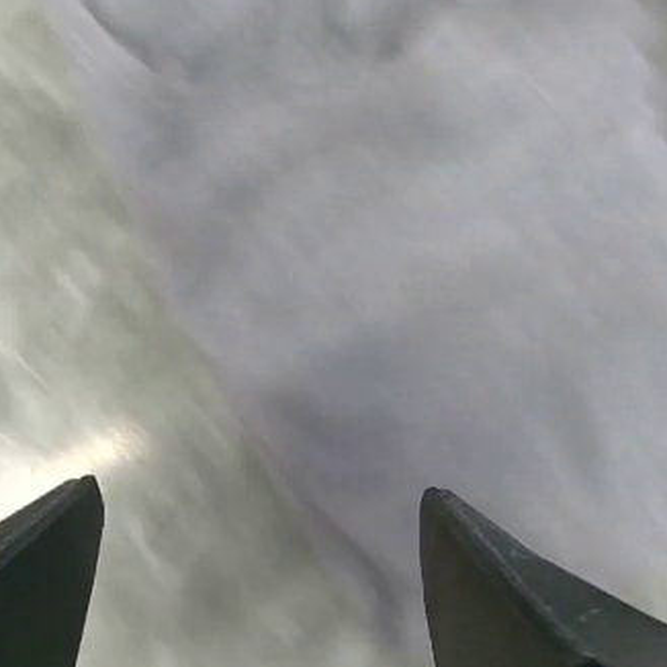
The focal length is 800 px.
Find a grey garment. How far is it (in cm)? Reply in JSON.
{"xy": [449, 269], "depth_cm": 29.6}
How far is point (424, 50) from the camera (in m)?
0.299
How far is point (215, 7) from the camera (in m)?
0.290
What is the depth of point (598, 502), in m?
0.298
